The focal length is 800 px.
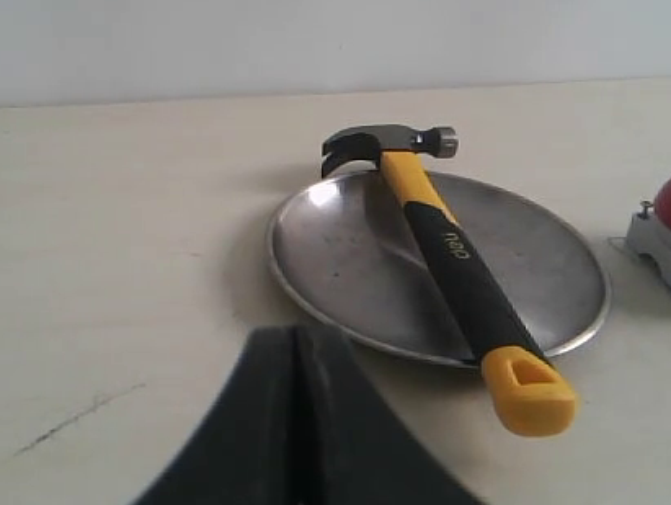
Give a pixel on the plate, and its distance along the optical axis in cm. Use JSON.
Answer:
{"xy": [369, 259], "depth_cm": 50.6}

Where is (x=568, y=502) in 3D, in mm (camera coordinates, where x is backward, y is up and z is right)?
(-373, -107, 101)

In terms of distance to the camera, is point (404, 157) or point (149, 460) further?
point (404, 157)

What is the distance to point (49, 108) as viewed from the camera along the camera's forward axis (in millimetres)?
651

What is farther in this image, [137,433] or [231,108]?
[231,108]

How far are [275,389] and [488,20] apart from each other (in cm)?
68.3

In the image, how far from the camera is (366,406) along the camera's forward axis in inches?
3.67

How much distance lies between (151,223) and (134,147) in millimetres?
108

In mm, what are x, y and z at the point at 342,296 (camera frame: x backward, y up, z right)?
(-472, -25, 4)

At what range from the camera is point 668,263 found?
50.9 cm

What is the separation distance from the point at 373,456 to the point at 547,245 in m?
0.46

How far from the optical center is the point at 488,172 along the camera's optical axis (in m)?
0.62

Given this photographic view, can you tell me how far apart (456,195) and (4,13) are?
1.232ft

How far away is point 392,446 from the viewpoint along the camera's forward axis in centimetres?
8.5

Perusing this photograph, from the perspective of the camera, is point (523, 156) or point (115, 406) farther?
point (523, 156)

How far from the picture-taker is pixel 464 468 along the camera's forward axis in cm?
38.3

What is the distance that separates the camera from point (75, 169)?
1.883ft

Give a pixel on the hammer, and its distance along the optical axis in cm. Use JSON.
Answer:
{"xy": [459, 265], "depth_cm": 43.5}

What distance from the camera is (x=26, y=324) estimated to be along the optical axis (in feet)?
1.42
